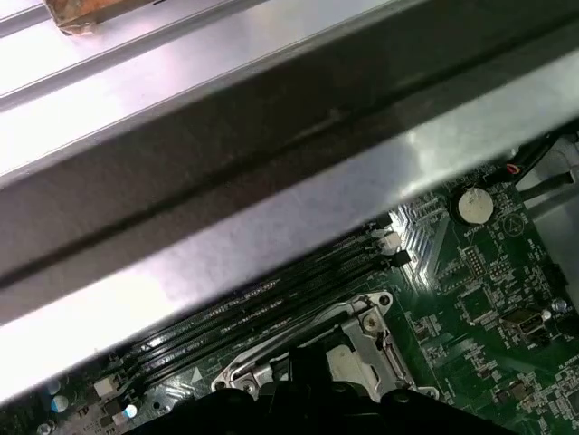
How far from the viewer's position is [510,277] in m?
0.195

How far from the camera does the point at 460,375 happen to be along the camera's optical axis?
0.622ft

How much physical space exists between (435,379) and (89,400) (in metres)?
0.176

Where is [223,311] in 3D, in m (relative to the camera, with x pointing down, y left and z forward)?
(0.045, 0.032, 0.179)

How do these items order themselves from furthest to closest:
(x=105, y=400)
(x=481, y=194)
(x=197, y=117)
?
(x=481, y=194)
(x=105, y=400)
(x=197, y=117)

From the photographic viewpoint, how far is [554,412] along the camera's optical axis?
0.193 m

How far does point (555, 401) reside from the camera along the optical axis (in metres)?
0.194

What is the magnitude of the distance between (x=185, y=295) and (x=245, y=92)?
0.069 feet

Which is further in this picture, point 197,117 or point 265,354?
point 265,354

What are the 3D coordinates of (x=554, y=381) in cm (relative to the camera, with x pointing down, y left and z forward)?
(8.8, -14.6, 19.4)

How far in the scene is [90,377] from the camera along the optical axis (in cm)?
17.3

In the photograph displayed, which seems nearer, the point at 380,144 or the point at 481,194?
the point at 380,144

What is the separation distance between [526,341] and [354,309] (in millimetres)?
99

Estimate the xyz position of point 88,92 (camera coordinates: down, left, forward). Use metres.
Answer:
(-0.073, 0.113, 0.202)

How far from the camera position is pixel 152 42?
206mm

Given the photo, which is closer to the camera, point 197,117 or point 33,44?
point 197,117

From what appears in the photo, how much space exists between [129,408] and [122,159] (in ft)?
0.564

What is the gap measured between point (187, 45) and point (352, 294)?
0.555 ft

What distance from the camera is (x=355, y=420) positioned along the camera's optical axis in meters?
0.090

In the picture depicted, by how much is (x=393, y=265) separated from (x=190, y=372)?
0.373 feet

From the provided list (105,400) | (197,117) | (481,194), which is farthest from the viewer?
(481,194)

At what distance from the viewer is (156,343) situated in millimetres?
176

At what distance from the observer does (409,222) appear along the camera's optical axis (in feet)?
0.629
